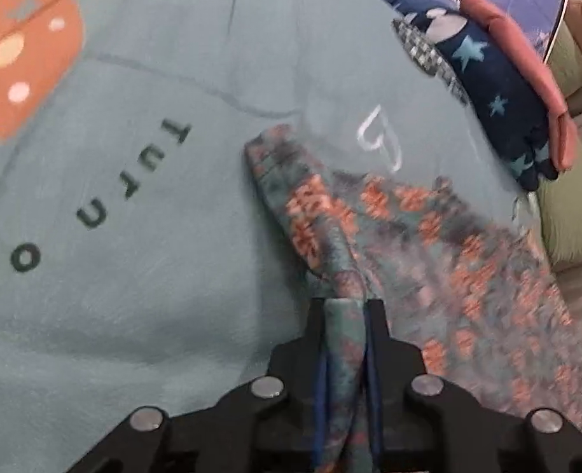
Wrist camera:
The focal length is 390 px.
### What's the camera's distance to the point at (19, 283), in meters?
I'd say 0.092 meters.

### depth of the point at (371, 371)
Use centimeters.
Approximately 9.1 centimeters.

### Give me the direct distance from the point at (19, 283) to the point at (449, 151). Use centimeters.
That's roughly 30.3 centimeters.

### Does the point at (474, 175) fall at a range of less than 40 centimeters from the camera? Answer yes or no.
yes

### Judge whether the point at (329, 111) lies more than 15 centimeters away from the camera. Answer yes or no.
yes

